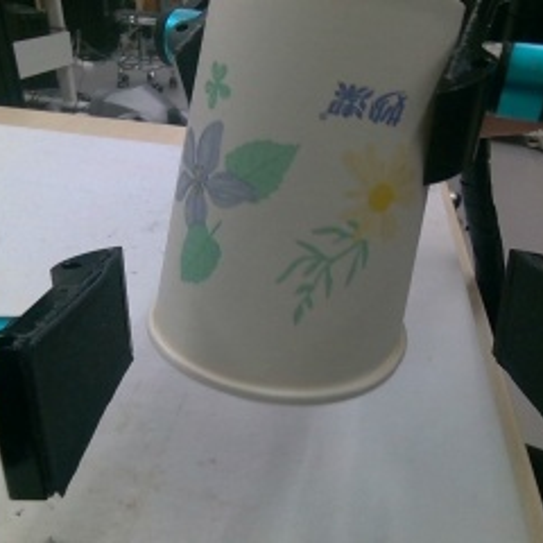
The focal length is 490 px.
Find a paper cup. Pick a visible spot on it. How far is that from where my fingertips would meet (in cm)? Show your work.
Where the fingertips would meet: at (311, 303), depth ≈ 11.4 cm
Paper cup: at (297, 220), depth ≈ 9.6 cm
Forward = object depth - fingertip depth = 9.6 - 11.4 = -1.8 cm
Right of the fingertips ≈ -0.4 cm
Down from the fingertips ≈ -1.7 cm
Total distance = √(forward² + right² + down²) = √((-1.8)² + (-0.4)² + (-1.7)²) = 2.5 cm
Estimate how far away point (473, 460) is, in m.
0.205
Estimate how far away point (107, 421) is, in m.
0.210
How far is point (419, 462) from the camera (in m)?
0.203
